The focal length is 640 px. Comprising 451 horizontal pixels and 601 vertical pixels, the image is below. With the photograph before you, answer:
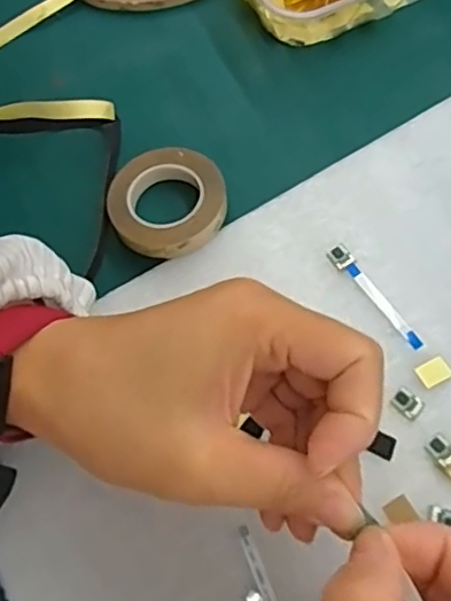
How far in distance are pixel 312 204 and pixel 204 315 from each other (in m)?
0.14

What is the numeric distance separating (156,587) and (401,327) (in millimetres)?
155

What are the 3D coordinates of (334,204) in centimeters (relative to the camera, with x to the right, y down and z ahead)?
(5.7, -5.3, 33.9)

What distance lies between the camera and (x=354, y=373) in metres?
0.22

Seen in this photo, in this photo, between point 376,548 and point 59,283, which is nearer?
point 376,548

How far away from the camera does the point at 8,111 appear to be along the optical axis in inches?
13.70

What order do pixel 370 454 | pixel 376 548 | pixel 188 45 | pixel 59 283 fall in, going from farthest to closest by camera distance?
pixel 188 45, pixel 370 454, pixel 59 283, pixel 376 548

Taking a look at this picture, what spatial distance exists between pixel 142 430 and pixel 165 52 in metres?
0.27

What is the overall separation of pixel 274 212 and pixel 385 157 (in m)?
0.07

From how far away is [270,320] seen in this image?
0.723 ft

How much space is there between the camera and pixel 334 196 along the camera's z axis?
0.34 meters

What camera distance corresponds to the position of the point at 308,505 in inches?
9.20

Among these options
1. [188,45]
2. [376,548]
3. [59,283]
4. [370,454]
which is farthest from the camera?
[188,45]

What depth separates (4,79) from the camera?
1.252 feet

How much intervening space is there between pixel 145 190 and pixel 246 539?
177mm

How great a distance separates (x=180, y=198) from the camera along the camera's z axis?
0.35 m

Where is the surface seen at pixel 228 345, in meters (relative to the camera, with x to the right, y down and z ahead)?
(0.000, 0.013, 0.218)

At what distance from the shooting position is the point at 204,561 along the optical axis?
0.946ft

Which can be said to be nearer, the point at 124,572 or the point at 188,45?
the point at 124,572

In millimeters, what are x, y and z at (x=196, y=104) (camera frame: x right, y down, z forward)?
(-18, -122, 379)

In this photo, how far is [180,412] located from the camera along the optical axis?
0.710 ft

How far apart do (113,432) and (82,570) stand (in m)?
0.10

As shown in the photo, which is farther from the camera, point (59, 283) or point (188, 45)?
point (188, 45)
